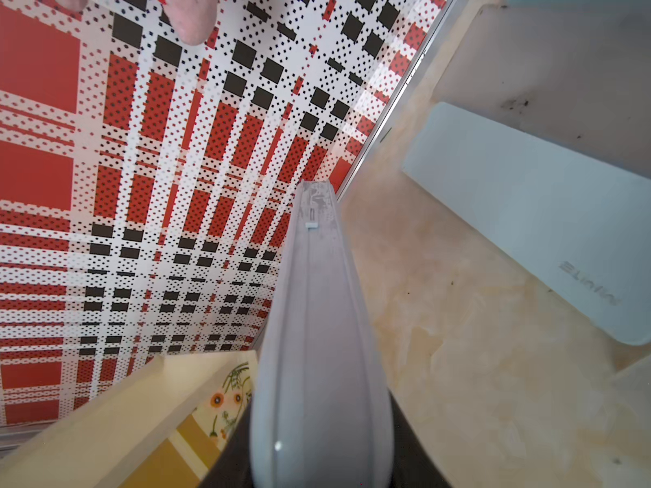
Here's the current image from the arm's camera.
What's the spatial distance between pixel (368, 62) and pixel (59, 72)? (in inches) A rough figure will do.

13 in

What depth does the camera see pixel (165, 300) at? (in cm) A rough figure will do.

47 cm

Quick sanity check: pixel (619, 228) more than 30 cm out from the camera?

no

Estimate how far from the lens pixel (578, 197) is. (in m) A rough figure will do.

0.15 m

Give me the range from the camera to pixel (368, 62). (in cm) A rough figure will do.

35 cm

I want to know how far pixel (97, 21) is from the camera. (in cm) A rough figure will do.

24 cm

